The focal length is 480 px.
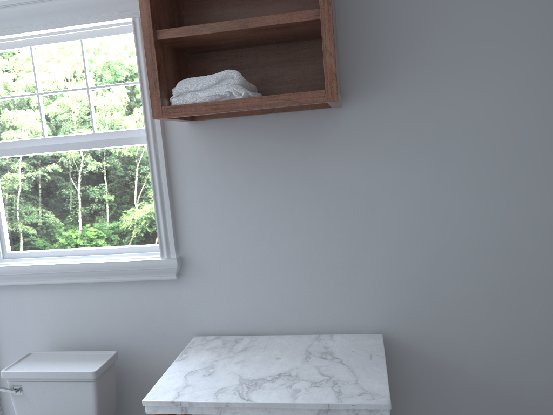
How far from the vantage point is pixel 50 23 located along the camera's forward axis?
2.02 m

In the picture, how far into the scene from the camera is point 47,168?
13.4m

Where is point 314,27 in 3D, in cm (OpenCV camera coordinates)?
(13, -62, 166)

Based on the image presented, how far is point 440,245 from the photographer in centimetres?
193

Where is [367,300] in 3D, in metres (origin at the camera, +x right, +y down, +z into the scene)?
(0.38, 0.39, 2.01)

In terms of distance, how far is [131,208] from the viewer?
13780 mm

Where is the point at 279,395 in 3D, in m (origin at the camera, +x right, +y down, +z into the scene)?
(0.01, 0.62, 1.59)

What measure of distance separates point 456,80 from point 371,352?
109cm

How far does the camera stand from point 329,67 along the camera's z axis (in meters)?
1.55

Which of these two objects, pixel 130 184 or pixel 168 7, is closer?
pixel 168 7

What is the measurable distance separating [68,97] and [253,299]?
1351 cm

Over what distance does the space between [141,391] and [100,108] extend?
1302 cm

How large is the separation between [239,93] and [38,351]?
1641 millimetres

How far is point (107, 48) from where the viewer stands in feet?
46.2

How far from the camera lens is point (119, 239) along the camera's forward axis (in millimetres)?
13659

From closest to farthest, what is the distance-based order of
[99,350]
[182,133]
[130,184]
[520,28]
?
1. [520,28]
2. [182,133]
3. [99,350]
4. [130,184]

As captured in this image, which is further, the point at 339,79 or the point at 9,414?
the point at 9,414

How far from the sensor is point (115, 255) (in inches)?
86.5

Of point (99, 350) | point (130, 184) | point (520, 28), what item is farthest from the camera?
point (130, 184)

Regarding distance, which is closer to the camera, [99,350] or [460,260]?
[460,260]

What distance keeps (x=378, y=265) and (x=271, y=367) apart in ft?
1.95

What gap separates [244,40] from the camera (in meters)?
1.77

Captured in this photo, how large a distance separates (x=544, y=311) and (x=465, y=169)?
0.65 metres
